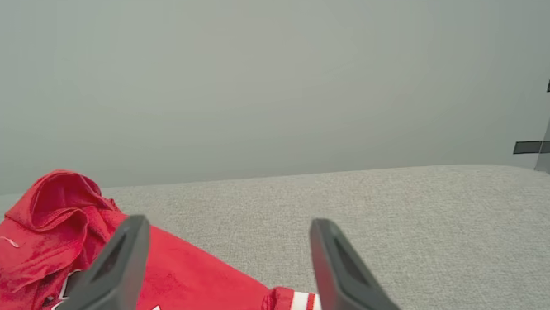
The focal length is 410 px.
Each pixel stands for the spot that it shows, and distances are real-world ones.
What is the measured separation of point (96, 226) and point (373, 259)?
0.22m

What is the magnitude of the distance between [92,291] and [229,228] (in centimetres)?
29.2

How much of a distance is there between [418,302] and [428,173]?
0.671 ft

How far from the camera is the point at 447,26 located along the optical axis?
569mm

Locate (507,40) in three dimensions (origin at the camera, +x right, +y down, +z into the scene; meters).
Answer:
(0.294, -0.144, 0.576)

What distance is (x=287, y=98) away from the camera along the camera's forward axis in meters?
0.62

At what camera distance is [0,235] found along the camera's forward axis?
0.890ft

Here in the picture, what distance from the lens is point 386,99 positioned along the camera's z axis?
2.018ft

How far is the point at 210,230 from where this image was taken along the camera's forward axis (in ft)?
1.19

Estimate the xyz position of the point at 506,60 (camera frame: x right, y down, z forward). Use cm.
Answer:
(30.0, -12.2, 58.8)

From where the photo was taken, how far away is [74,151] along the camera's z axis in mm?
675

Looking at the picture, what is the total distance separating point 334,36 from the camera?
22.70 inches

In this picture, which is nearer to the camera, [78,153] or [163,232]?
[163,232]

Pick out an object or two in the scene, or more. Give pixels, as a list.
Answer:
- garment (58,293)

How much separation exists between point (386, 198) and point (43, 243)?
1.007ft

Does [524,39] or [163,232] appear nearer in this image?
[163,232]

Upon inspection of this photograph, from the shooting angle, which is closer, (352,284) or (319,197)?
(352,284)

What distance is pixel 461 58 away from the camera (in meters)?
0.59
